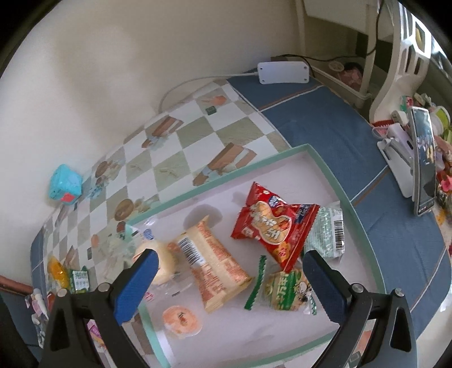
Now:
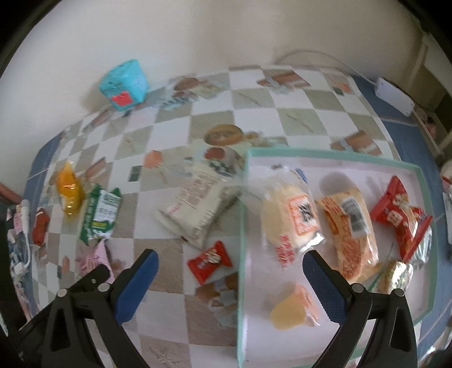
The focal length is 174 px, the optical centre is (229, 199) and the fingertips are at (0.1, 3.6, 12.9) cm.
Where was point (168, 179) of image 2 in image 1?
[104, 253]
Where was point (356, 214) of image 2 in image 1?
[186, 251]
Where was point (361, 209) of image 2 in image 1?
[195, 243]
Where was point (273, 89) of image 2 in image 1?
[152, 147]
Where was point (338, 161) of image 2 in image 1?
[193, 198]
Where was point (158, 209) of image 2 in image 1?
[102, 275]
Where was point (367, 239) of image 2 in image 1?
[204, 268]
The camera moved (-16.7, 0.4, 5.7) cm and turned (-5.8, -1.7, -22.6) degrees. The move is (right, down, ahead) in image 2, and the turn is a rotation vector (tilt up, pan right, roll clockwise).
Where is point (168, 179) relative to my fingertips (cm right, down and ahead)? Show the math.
In image 1: (104, 253)
Lens distortion: too large to triangulate
Depth by eye ≈ 20.8 cm
Right of the camera ≈ -7.6 cm
Down from the camera ≈ -2.4 cm
Offset = (right, down, depth) - fingertips = (-7.6, -2.4, 20.8) - (0.1, 3.6, 12.9) = (-7.7, -6.0, 7.9) cm
Is that point where the fingertips would close? no
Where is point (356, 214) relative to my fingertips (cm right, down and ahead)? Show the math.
In image 1: (186, 251)
Lens distortion: too large to triangulate
Depth by eye ≈ 12.5 cm
Right of the camera ≈ 11.4 cm
Down from the camera ≈ 1.4 cm
Offset = (right, down, depth) - fingertips = (11.4, 1.4, 12.5) - (0.1, 3.6, 12.9) = (11.3, -2.2, -0.4) cm
Is that point where the fingertips would close? no
